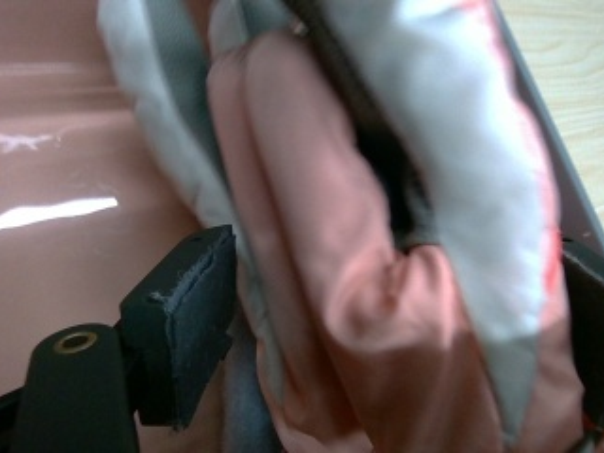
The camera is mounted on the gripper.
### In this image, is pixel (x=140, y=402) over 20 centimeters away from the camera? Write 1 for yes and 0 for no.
0

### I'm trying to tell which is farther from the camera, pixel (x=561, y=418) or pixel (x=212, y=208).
Pixel (x=212, y=208)

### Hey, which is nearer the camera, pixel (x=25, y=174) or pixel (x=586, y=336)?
Pixel (x=586, y=336)

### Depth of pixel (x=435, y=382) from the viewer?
Around 6.7 centimeters

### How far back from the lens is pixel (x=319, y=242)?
Around 7.5 centimeters

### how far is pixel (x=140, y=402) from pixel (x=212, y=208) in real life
Around 4.4 centimeters

